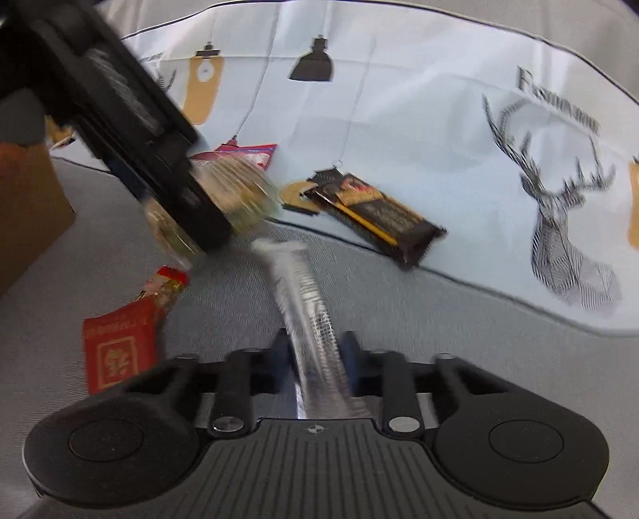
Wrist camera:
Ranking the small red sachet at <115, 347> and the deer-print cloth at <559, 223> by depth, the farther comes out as the deer-print cloth.
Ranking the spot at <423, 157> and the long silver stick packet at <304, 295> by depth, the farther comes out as the spot at <423, 157>.
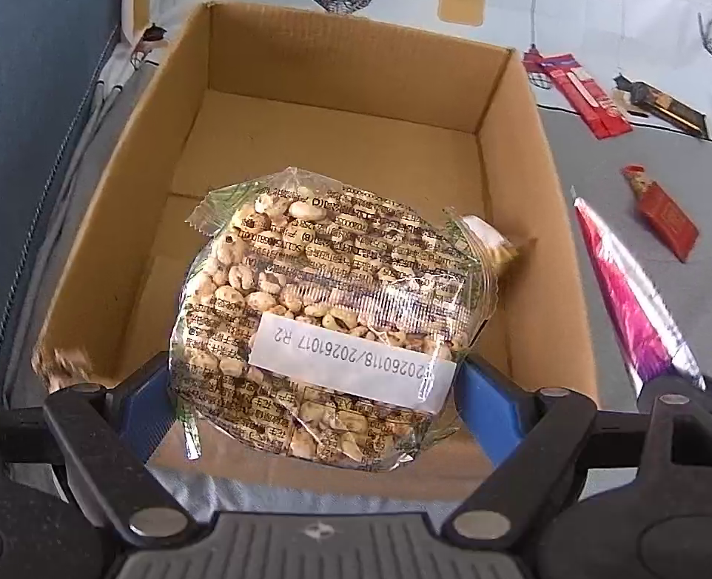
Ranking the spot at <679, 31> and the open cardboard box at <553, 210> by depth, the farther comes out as the spot at <679, 31>.
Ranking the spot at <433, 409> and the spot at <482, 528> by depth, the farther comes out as the spot at <433, 409>.
